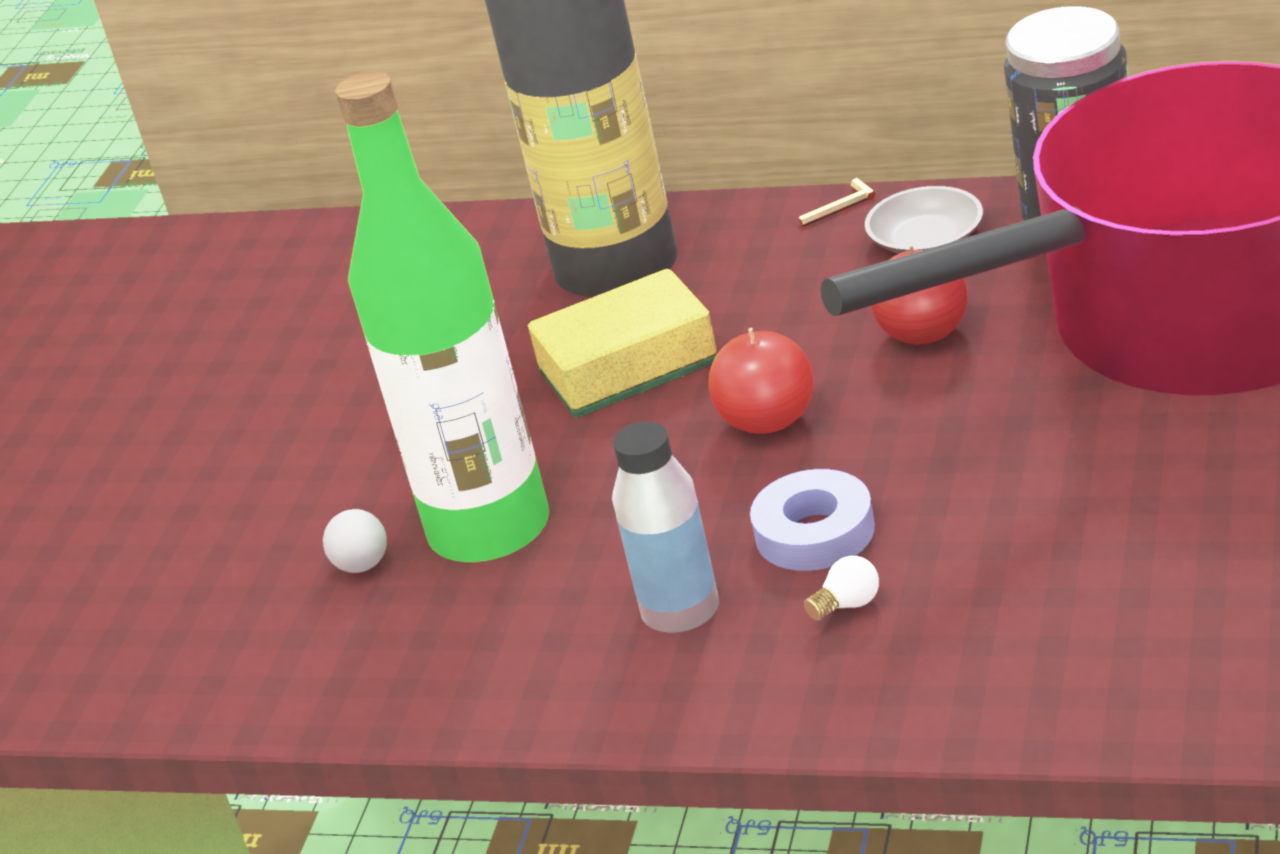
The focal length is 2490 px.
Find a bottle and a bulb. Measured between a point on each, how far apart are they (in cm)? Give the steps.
Bottle: pixel (662, 531), depth: about 134.9 cm
Bulb: pixel (844, 587), depth: about 136.1 cm
Difference across the image: about 10.4 cm
Depth difference = 136.1 - 134.9 = 1.2 cm
Distance = sqrt(difference across the image^2 + depth difference^2) = sqrt(10.4^2 + 1.2^2) = 10.5 cm
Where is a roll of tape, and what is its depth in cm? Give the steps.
Position in the image: (819, 536)
Edge pixels: (754, 531), (871, 508)
Apparent span = sqrt((871 - 754)^2 + (531 - 508)^2) = 119 px
Real span: about 6.8 cm
Distance from the camera = focal length * real span / apparent span = 2490 * 6.8 / 119 = 142.3 cm
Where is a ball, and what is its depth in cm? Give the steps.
Position in the image: (354, 541)
Edge pixels: (323, 541), (386, 541)
Apparent span = 386 - 323 = 63 px
Real span: about 3.7 cm
Distance from the camera = focal length * real span / apparent span = 2490 * 3.7 / 63 = 146.2 cm
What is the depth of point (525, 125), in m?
1.631
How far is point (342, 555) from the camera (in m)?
1.469
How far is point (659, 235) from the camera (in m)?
1.684
